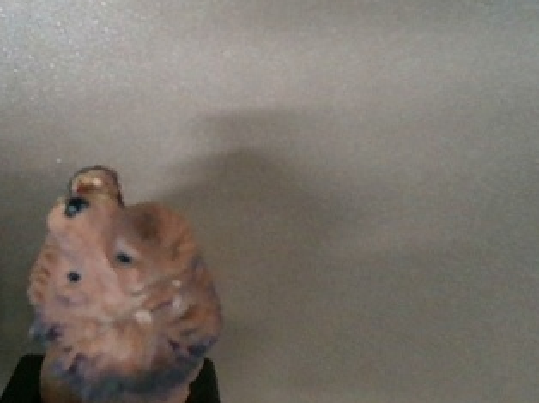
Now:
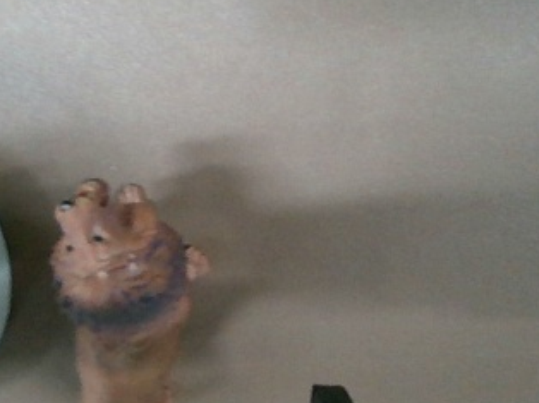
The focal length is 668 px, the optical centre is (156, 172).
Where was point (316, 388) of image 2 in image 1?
on the gripper
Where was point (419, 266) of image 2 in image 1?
[458, 298]
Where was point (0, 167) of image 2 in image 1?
out of view
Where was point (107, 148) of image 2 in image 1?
[51, 133]
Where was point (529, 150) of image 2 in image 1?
out of view
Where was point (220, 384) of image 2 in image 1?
out of view
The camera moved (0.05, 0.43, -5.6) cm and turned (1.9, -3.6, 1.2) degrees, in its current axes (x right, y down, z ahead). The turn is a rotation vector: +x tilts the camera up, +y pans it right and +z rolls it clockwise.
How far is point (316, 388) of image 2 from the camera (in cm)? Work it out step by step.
Same point in image 1: it moves with the camera, so can't triangulate
Depth by eye ≈ 14.8 cm
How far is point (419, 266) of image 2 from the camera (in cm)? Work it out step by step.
Same point in image 1: (458, 298)
Lens distortion: small
Corrected for the turn = (458, 298) rotated by (-1.9, 3.6, -1.2) degrees = (515, 318)
Parallax in x = 515 - 419 = 96 px
Pixels from centre = 515 - 156 = 359 px
Depth = (focal length * move right - pixels from centre * move ahead) / parallax = (668 * 0.05 - 359 * (-5.6)) / 96 = (33.4 - (-2010.4)) / 96 = 2043.8 / 96 = 21.3 cm
